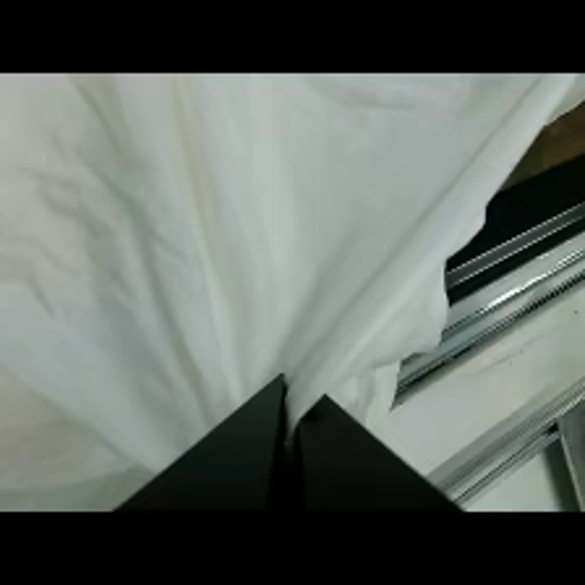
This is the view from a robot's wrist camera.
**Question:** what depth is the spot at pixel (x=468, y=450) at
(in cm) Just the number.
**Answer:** 49.2

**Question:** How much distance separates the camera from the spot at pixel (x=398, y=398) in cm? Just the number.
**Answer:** 46.1

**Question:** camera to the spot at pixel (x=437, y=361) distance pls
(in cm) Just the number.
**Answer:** 48.1

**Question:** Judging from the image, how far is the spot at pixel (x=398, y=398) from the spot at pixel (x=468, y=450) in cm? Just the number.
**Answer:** 8.3

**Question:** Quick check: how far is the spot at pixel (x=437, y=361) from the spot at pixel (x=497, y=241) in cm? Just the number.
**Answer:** 11.5

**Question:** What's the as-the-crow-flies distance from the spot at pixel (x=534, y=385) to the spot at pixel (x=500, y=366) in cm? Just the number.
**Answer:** 4.3

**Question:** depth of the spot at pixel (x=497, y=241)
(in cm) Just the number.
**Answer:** 51.1

